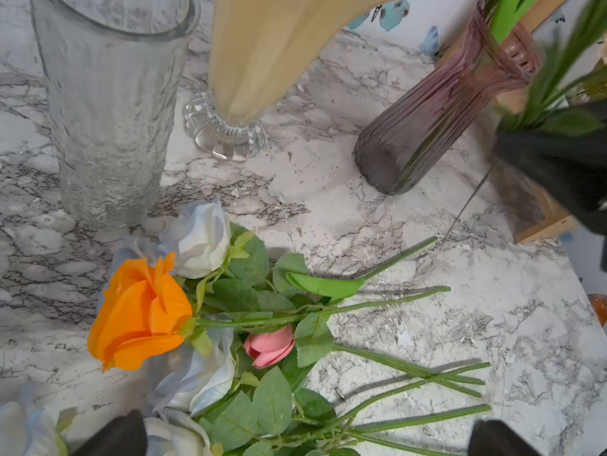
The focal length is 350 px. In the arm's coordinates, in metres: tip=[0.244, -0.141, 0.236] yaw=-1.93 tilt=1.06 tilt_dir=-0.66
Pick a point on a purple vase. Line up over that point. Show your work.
Purple vase: pixel (411, 134)
Spot straight below the gripper: (189, 442)
Error right in the picture ~ 0.192 m
Error up in the picture ~ 0.287 m
Picture right, in the arm's axes = (cos(yaw), sin(yaw)) = (cos(-1.93), sin(-1.93)) = (-0.352, -0.936)
Picture up, in the arm's axes = (-sin(yaw), cos(yaw)) = (0.936, -0.352)
Move = error right * picture right + error up * picture up = 0.192 * (-0.352, -0.936) + 0.287 * (0.936, -0.352) = (0.201, -0.281) m
New position = tip + move = (0.244, -0.141) + (0.201, -0.281) = (0.445, -0.422) m
Distance to move = sqrt(0.201**2 + (-0.281)**2) = 0.345 m
Already lined up (within 0.02 m)? 0.345 >= 0.02, so no
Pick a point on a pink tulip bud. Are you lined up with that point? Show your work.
Pink tulip bud: pixel (268, 348)
Spot straight below the gripper: (189, 442)
Error right in the picture ~ 0.047 m
Error up in the picture ~ 0.056 m
Picture right, in the arm's axes = (cos(yaw), sin(yaw)) = (cos(-1.93), sin(-1.93)) = (-0.352, -0.936)
Picture up, in the arm's axes = (-sin(yaw), cos(yaw)) = (0.936, -0.352)
Move = error right * picture right + error up * picture up = 0.047 * (-0.352, -0.936) + 0.056 * (0.936, -0.352) = (0.036, -0.064) m
New position = tip + move = (0.244, -0.141) + (0.036, -0.064) = (0.280, -0.205) m
Distance to move = sqrt(0.036**2 + (-0.064)**2) = 0.073 m
Lined up (within 0.02 m)? 0.073 >= 0.02, so no
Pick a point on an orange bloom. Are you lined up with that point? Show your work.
Orange bloom: pixel (146, 311)
Spot straight below the gripper: (189, 442)
Error right in the picture ~ -0.043 m
Error up in the picture ~ 0.053 m
Picture right, in the arm's axes = (cos(yaw), sin(yaw)) = (cos(-1.93), sin(-1.93)) = (-0.352, -0.936)
Picture up, in the arm's axes = (-sin(yaw), cos(yaw)) = (0.936, -0.352)
Move = error right * picture right + error up * picture up = -0.043 * (-0.352, -0.936) + 0.053 * (0.936, -0.352) = (0.065, 0.022) m
New position = tip + move = (0.244, -0.141) + (0.065, 0.022) = (0.309, -0.119) m
Distance to move = sqrt(0.065**2 + 0.022**2) = 0.069 m
Lined up (within 0.02 m)? 0.069 >= 0.02, so no
